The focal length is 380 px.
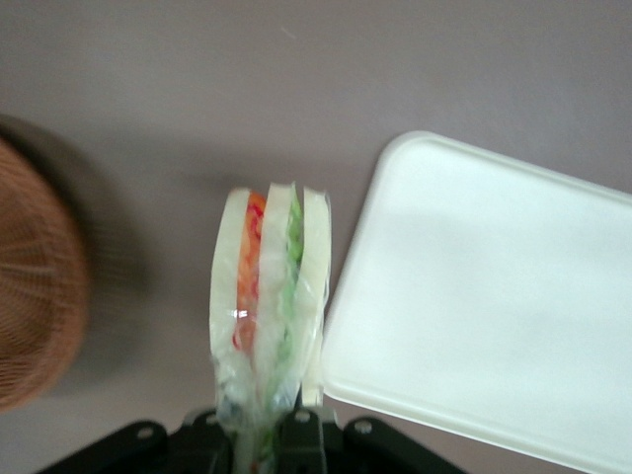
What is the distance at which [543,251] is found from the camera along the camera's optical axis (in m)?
0.341

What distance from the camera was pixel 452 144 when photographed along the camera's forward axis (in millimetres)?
322

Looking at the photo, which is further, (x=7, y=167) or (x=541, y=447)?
(x=541, y=447)

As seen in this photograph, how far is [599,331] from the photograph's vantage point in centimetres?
35.7

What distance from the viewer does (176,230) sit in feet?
1.178

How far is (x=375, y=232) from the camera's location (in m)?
0.346

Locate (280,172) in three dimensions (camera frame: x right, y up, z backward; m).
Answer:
(-0.033, 0.062, -0.340)

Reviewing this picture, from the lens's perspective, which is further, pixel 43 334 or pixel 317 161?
pixel 43 334

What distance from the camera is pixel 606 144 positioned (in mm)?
316

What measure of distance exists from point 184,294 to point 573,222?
0.364m

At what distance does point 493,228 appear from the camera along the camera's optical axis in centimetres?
33.8

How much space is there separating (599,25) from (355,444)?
1.174 ft

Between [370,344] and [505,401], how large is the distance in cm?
14.9

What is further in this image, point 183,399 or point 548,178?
point 183,399

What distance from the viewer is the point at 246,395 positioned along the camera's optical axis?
130 millimetres

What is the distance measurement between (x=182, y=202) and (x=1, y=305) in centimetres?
21.2

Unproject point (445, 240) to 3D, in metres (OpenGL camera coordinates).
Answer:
(0.114, 0.001, -0.343)

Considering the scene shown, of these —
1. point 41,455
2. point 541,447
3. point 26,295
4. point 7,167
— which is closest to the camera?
point 7,167

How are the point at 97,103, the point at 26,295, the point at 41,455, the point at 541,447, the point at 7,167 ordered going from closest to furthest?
the point at 7,167 → the point at 97,103 → the point at 26,295 → the point at 541,447 → the point at 41,455

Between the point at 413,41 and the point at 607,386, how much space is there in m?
0.371

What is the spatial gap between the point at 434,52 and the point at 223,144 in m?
0.192

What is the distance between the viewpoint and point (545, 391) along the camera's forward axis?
1.234 feet

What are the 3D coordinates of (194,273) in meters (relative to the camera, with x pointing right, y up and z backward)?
(-0.120, -0.030, -0.369)
